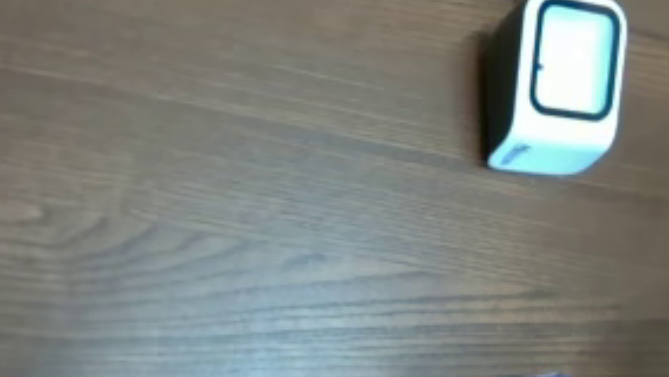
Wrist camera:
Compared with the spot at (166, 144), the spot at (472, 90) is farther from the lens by 9.0 centimetres.
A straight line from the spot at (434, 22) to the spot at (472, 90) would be 6.3 centimetres long.
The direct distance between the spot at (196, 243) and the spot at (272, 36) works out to 16.7 centimetres.
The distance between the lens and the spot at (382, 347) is 53.5 centimetres.
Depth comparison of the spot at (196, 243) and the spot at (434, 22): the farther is the spot at (434, 22).
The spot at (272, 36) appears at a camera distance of 57.8 centimetres.
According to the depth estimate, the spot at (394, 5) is 62.0 centimetres from the camera.
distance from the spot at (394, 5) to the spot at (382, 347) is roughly 27.0 centimetres
